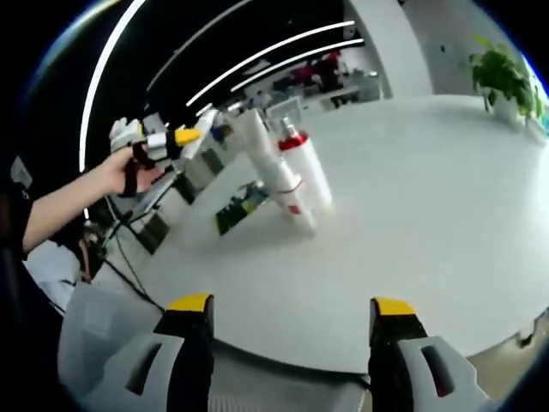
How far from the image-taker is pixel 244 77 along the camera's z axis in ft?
12.691

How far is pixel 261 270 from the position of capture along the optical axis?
252 mm

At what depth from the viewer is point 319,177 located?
250 mm

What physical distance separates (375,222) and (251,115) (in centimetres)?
21.8

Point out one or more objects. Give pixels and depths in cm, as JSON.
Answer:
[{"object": "held bottle", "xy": [273, 172], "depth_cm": 21.7}, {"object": "white table", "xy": [429, 189], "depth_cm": 21.8}]

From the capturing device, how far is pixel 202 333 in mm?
65

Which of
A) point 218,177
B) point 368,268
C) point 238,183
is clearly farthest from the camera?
point 218,177

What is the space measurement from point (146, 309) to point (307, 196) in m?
0.394

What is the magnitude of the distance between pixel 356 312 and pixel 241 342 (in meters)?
0.135

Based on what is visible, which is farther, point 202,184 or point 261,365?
point 202,184

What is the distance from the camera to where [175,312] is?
0.074 metres

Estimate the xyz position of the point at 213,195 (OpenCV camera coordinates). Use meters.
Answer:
(-0.263, -0.073, 0.621)

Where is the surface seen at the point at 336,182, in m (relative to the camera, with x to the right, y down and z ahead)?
(0.099, -0.064, 0.340)

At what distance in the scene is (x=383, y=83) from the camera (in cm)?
180.2

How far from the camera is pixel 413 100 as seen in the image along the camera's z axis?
2.017 feet

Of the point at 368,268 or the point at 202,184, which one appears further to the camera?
the point at 202,184

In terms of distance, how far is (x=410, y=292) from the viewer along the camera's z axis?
0.138 metres

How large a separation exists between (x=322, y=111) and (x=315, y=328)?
8.275 ft
